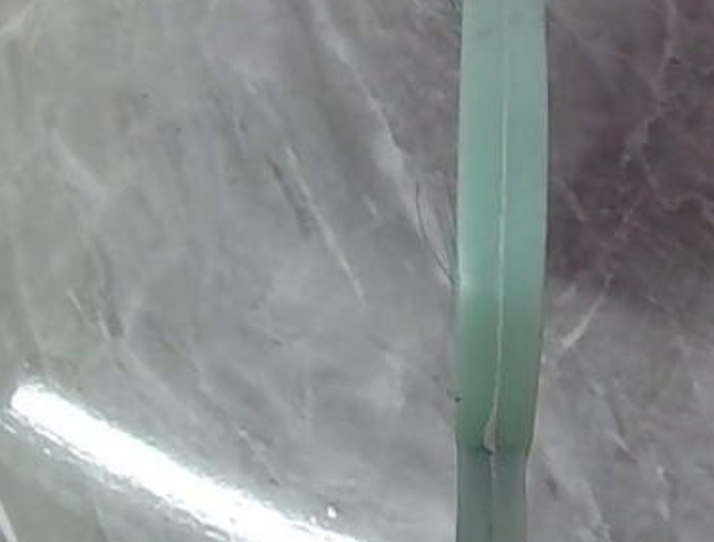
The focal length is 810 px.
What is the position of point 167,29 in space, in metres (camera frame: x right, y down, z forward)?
(-0.068, -0.081, 0.265)

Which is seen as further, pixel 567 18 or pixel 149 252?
pixel 149 252

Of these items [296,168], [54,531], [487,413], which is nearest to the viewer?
[487,413]

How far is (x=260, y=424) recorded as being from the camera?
0.26 metres

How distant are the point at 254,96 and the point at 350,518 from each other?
5.57 inches

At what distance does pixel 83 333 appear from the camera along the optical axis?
10.83 inches

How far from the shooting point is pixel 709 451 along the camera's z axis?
236 mm

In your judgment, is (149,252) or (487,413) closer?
(487,413)

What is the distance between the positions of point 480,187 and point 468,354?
1.6 centimetres

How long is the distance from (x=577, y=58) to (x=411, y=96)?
0.176ft

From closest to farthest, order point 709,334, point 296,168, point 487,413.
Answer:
point 487,413
point 709,334
point 296,168

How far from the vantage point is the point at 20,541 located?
0.938ft

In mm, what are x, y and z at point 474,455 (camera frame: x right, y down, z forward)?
(12, 19, 83)

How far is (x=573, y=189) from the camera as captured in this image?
0.24 meters

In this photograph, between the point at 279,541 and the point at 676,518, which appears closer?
the point at 676,518

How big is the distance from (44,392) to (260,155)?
0.12 meters

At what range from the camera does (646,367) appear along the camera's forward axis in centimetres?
23.9

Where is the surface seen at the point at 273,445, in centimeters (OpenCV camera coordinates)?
(-2.8, 5.8, 26.3)

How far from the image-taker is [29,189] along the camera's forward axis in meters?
0.28

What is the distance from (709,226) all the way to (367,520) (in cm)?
14.5

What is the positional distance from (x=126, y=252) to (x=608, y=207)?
0.16 m

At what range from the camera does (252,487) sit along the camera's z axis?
0.869 feet

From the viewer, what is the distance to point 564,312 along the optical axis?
243 millimetres
